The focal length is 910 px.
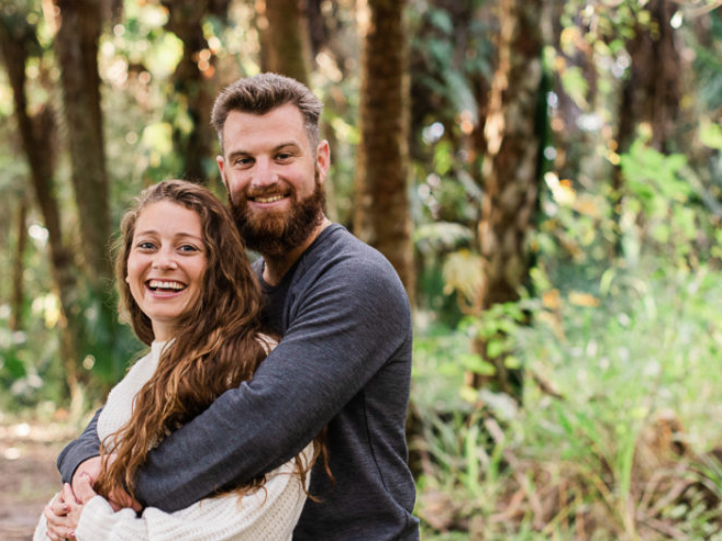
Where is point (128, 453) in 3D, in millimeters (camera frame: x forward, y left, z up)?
(2052, 530, -417)

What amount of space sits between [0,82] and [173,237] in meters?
18.0

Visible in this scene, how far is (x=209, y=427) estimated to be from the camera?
1.97 meters

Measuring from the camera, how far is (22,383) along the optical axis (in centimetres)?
1357

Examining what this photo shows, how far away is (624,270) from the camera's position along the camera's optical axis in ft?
29.5

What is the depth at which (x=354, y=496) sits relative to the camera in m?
2.15

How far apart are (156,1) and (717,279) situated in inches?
399

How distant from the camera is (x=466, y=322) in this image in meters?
6.50

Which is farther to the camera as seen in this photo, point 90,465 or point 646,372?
point 646,372

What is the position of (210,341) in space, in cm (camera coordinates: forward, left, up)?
(214, 36, -17)

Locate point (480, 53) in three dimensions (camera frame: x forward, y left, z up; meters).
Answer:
(11.62, -1.53, 2.77)

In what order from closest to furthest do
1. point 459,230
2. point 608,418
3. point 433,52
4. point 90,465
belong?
point 90,465 < point 608,418 < point 459,230 < point 433,52

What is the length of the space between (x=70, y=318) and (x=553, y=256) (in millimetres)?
5960

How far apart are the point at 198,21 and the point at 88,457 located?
7226 millimetres

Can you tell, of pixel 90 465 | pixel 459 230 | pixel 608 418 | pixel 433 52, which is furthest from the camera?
pixel 433 52

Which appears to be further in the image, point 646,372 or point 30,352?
point 30,352

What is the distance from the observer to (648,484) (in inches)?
205

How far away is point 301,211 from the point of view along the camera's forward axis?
2311 mm

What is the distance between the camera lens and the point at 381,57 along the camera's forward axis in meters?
5.50

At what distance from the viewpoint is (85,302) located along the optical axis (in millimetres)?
10828

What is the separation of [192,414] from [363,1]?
4.03 metres

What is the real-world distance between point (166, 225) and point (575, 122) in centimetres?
960

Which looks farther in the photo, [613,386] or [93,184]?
[93,184]
